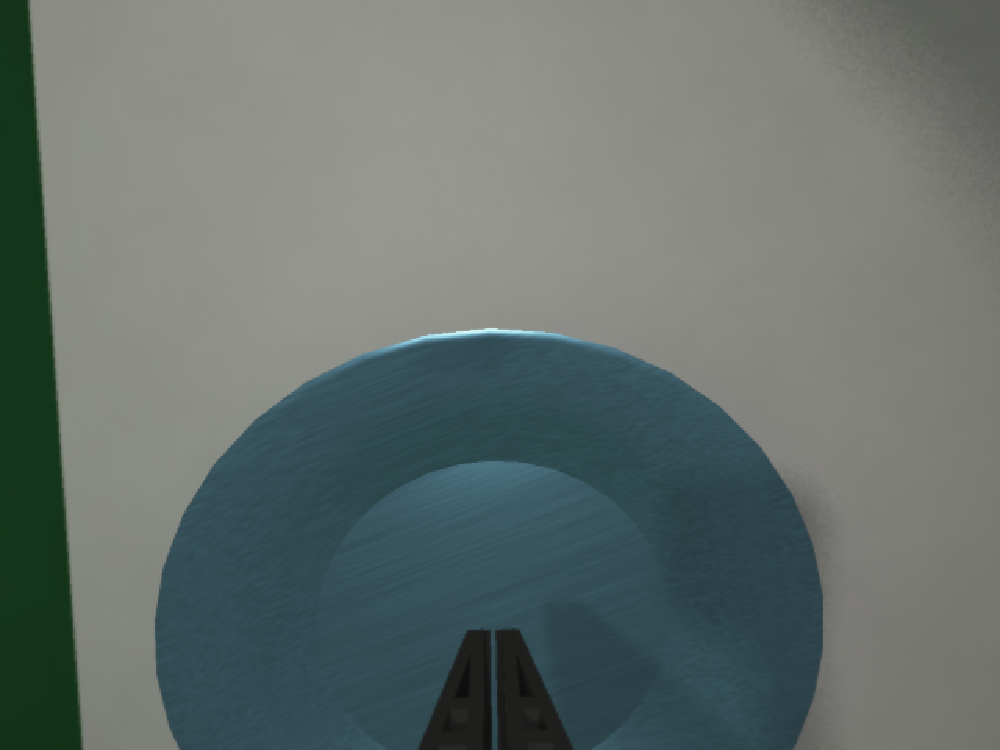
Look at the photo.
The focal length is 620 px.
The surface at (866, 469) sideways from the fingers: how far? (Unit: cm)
13.4 centimetres to the right
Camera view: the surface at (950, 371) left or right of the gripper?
right
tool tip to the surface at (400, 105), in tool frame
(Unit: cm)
2.7 centimetres to the left, then 12.4 centimetres up, then 9.1 centimetres forward
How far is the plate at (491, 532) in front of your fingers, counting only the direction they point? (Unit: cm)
8.3 centimetres
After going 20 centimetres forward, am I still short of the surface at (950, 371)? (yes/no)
no
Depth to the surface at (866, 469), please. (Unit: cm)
22.1 centimetres
